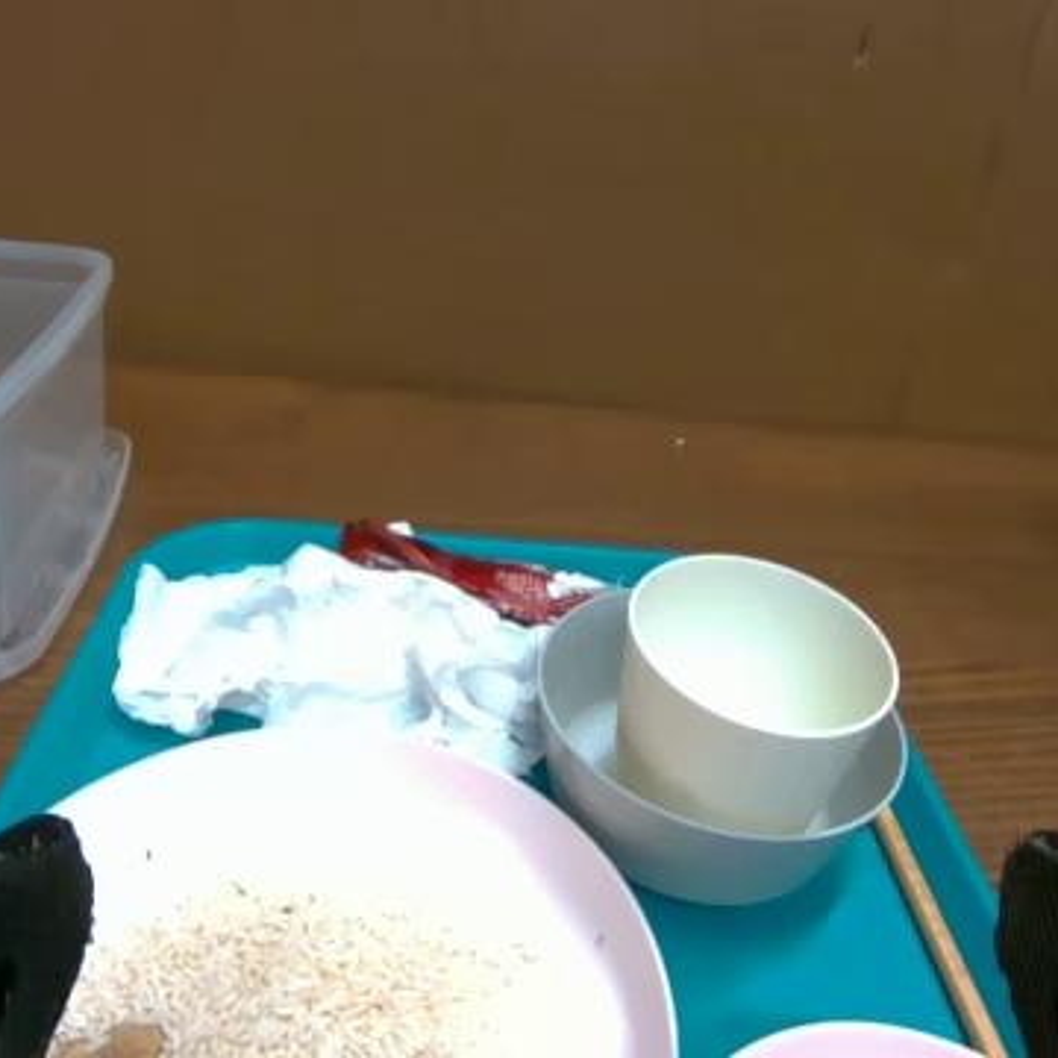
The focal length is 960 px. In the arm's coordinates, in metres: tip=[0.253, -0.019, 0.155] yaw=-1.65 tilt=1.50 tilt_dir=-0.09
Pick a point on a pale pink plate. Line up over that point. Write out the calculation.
Pale pink plate: pixel (315, 809)
Spot straight below the gripper: below the image
Error right in the image: about -0.049 m
Error up in the image: about 0.145 m
Image right, in the arm's axes = (cos(yaw), sin(yaw)) = (cos(-1.65), sin(-1.65)) = (-0.079, -0.997)
Image up, in the arm's axes = (-sin(yaw), cos(yaw)) = (0.997, -0.079)
Move = error right * image right + error up * image up = -0.049 * (-0.079, -0.997) + 0.145 * (0.997, -0.079) = (0.148, 0.037) m
Target = tip + move = (0.253, -0.019) + (0.148, 0.037) = (0.401, 0.018) m
Distance to move = sqrt(0.148^2 + 0.037^2) = 0.153 m
Lined up to begin with (within 0.02 m)? 0.153 >= 0.02, so no
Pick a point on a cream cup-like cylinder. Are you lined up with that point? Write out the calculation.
Cream cup-like cylinder: pixel (759, 692)
Spot straight below the gripper: below the image
Error right in the image: about 0.084 m
Error up in the image: about 0.169 m
Image right, in the arm's axes = (cos(yaw), sin(yaw)) = (cos(-1.65), sin(-1.65)) = (-0.079, -0.997)
Image up, in the arm's axes = (-sin(yaw), cos(yaw)) = (0.997, -0.079)
Move = error right * image right + error up * image up = 0.084 * (-0.079, -0.997) + 0.169 * (0.997, -0.079) = (0.162, -0.097) m
Target = tip + move = (0.253, -0.019) + (0.162, -0.097) = (0.415, -0.116) m
Distance to move = sqrt(0.162^2 + (-0.097)^2) = 0.189 m
Lined up (within 0.02 m)? 0.189 >= 0.02, so no
